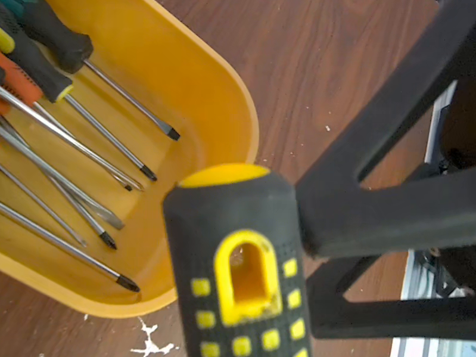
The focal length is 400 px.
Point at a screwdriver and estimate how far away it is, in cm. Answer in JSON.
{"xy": [252, 343], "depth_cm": 6.6}
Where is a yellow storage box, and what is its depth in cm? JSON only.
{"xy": [230, 90], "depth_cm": 27.0}
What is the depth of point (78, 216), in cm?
25.2
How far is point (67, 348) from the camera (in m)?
0.234
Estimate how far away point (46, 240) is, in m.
0.239
